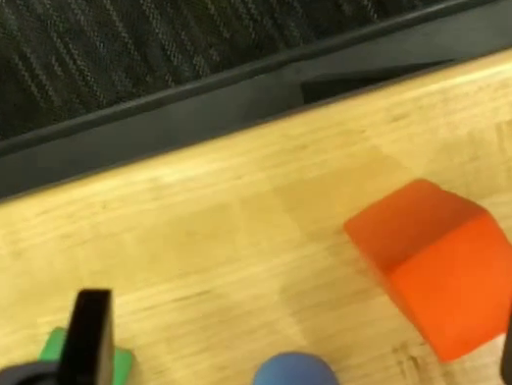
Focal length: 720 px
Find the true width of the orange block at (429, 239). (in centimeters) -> 3.9
